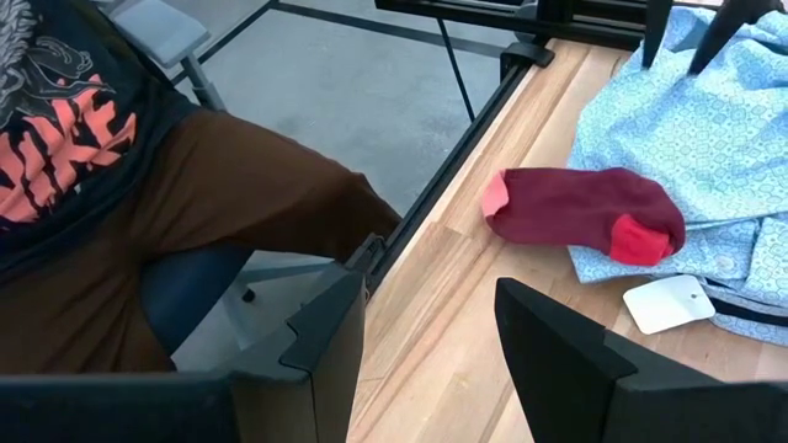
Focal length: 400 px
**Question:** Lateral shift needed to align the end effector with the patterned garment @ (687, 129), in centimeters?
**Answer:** 22.1 cm to the right

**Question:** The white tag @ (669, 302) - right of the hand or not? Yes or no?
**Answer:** Yes

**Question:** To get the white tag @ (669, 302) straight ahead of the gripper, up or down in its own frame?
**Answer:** Down

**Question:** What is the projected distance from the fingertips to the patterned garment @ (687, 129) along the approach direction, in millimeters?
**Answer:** Around 226 mm

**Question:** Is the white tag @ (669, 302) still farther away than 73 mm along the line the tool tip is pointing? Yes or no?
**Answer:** Yes

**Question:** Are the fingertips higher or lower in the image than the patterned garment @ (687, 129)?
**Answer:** Lower

